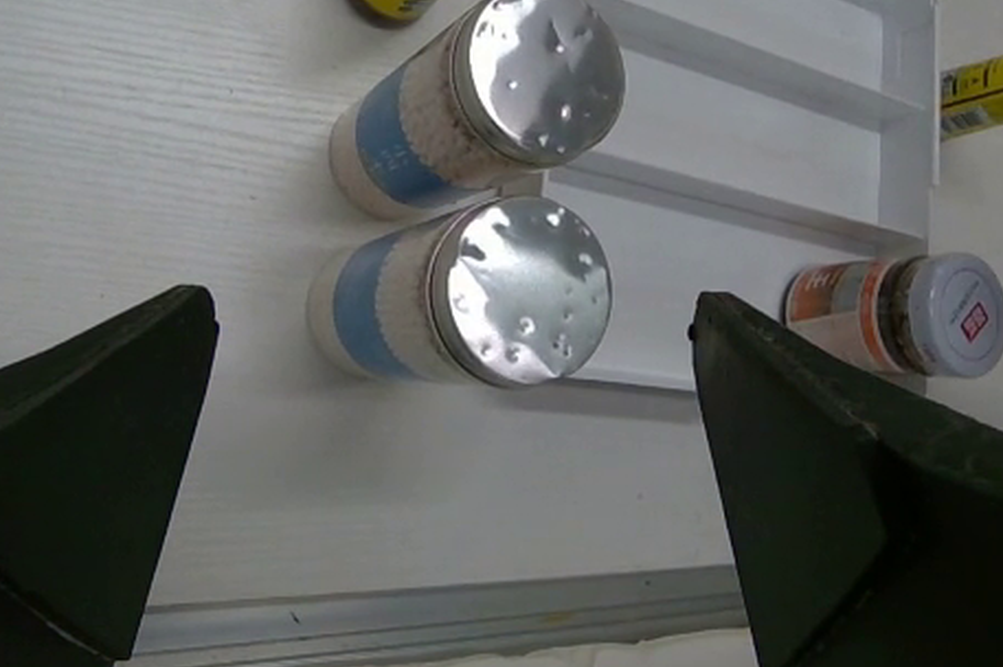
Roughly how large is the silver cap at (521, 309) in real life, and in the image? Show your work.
Real size ≈ 5.5 cm
Edge pixels: (521, 198), (521, 385)
Apparent size = 385 - 198 = 187 px
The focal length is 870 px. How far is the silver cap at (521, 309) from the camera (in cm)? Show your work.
Depth = focal length · real size / apparent size = 870 · 5.5 / 187 = 25.6 cm
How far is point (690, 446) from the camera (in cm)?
45.4
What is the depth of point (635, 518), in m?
0.433
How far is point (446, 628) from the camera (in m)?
0.384
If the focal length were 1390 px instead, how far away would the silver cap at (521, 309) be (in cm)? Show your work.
Depth = focal length · real size / apparent size = 1390 · 5.5 / 187 = 40.9 cm
